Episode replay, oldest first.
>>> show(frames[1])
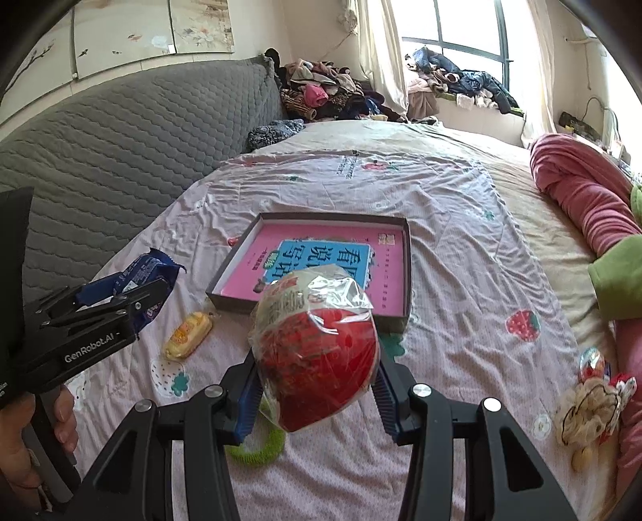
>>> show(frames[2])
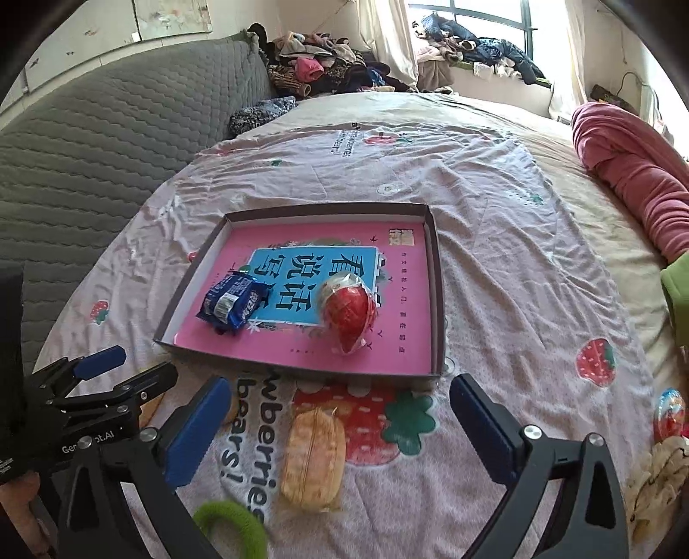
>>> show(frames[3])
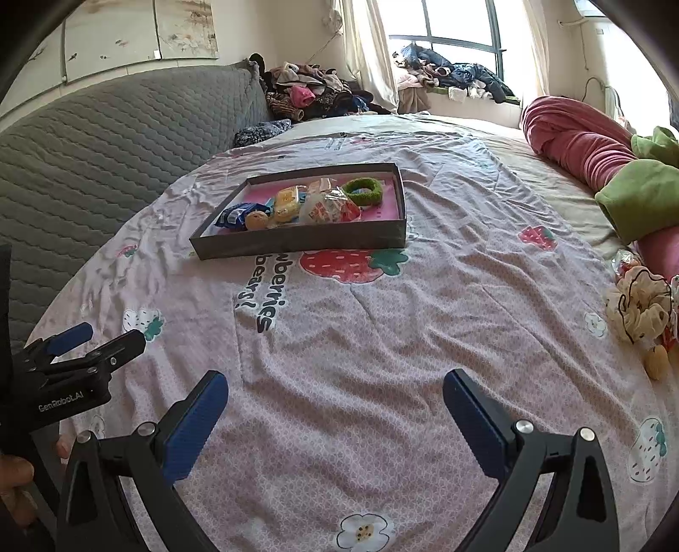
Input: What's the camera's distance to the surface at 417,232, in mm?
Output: 312
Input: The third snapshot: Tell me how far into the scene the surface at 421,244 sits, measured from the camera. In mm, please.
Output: 294
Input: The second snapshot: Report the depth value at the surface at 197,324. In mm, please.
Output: 286
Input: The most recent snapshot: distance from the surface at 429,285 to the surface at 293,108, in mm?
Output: 1767
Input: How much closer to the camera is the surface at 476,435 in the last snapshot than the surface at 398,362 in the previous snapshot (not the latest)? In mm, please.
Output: 152
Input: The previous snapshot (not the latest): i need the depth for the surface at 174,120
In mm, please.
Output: 647
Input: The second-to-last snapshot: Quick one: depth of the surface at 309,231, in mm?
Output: 354
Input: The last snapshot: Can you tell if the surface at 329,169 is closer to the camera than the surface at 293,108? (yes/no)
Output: yes
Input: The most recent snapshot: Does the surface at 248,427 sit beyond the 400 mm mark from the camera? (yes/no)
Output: no
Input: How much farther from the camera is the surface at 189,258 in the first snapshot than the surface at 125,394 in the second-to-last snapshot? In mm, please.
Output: 374
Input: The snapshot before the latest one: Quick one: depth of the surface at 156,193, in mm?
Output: 556
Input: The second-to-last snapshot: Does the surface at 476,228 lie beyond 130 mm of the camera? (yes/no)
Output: yes
